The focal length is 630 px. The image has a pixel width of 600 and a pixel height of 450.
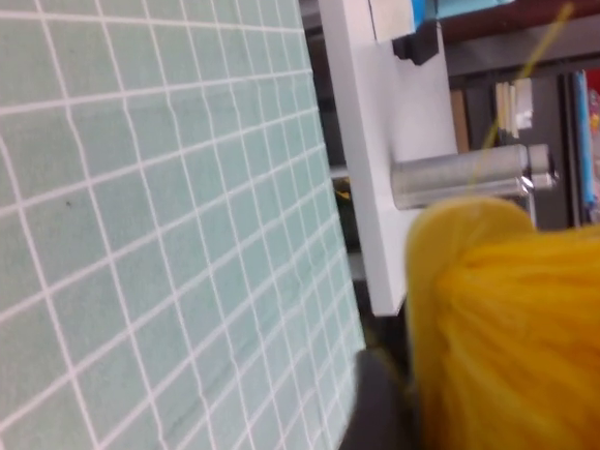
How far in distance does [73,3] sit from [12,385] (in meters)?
0.22

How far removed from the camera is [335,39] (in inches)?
28.75

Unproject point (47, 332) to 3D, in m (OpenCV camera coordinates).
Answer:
(-0.132, 0.056, 0.327)

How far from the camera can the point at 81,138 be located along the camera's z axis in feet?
1.19

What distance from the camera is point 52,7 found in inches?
13.86

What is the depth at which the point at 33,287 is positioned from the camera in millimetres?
320

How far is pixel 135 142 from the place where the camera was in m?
0.41

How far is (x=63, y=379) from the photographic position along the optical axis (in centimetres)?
33.5

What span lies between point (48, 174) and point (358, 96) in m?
0.46

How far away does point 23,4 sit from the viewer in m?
0.33

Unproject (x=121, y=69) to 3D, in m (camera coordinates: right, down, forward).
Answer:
(-0.114, -0.099, 0.405)

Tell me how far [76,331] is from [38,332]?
27 millimetres

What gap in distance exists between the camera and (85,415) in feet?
1.14

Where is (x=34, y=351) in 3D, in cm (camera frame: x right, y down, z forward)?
(-13.4, 6.4, 31.8)

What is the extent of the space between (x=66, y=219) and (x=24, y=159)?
0.04 meters

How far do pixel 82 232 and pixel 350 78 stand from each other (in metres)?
0.46

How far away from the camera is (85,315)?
354mm

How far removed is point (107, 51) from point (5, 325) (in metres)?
0.18
